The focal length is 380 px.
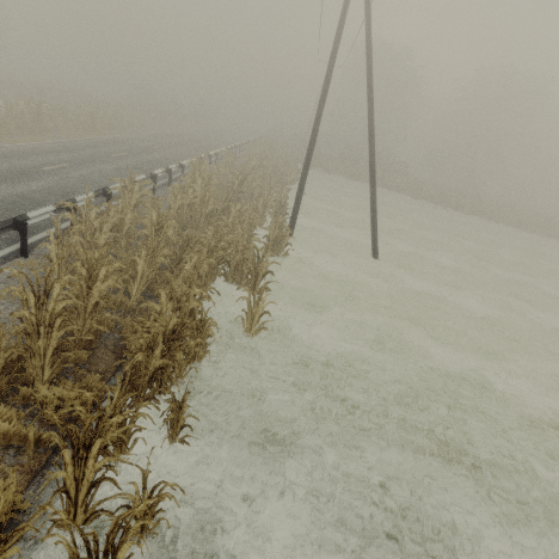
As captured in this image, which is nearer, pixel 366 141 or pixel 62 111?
pixel 62 111

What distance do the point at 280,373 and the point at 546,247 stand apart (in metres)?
30.5

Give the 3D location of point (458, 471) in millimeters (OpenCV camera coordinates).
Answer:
(3256, 3449, 6730)

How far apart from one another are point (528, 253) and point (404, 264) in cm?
1452

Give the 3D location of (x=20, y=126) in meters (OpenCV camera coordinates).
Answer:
(-15.01, -9.12, 23.99)

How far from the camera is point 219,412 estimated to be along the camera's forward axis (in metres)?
6.98

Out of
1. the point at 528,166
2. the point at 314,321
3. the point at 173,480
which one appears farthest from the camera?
the point at 528,166

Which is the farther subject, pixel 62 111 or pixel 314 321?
pixel 62 111

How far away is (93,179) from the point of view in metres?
16.4

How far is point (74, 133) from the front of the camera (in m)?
27.4

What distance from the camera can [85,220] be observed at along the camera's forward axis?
9.07 meters

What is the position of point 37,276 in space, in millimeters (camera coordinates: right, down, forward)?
(-3174, -57, 5501)

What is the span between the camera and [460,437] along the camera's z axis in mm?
7529

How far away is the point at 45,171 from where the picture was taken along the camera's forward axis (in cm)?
1592

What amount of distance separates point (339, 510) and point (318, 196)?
26045mm

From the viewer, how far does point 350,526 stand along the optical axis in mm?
5482

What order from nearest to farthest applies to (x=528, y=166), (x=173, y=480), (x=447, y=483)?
(x=173, y=480) < (x=447, y=483) < (x=528, y=166)

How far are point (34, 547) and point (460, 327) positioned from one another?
1169 centimetres

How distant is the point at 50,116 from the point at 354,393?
98.5 ft

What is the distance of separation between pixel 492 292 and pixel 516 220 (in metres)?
22.8

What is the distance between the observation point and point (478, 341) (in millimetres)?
11643
